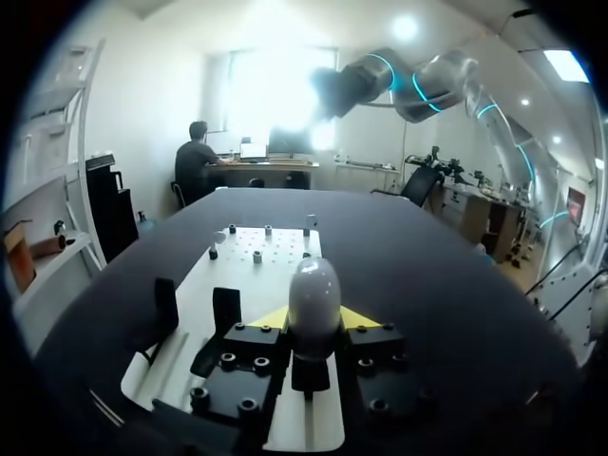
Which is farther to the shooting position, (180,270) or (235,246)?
(235,246)

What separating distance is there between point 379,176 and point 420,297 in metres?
2.714

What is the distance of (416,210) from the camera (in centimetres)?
53.2

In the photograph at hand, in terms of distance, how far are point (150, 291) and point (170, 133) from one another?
8.300ft

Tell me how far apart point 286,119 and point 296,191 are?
241.6 centimetres

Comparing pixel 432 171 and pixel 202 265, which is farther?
pixel 432 171

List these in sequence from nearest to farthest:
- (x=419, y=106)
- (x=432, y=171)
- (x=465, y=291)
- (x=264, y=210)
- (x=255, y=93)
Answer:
(x=465, y=291) → (x=419, y=106) → (x=264, y=210) → (x=432, y=171) → (x=255, y=93)

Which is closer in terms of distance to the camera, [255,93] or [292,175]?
[292,175]

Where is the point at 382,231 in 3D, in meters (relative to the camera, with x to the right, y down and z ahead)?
(0.132, -0.002, 0.365)

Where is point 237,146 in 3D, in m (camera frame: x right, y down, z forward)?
(-1.004, -1.131, 2.338)

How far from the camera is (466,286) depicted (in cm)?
20.3

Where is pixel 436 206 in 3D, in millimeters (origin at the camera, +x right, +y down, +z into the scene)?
(1282, -268, 1784)

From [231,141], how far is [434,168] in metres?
2.422

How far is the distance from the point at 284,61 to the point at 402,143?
215.9 centimetres

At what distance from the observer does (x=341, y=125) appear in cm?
249.2

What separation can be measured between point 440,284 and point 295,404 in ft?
0.709

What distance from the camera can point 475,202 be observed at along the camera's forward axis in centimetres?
124.6

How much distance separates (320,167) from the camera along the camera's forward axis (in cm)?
261.8

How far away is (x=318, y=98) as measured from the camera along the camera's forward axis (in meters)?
0.302

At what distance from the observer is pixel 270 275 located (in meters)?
0.213

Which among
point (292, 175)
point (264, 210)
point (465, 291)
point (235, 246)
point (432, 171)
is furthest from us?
point (292, 175)

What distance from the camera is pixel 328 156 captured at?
2.564m

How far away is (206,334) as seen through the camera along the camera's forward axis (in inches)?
5.06
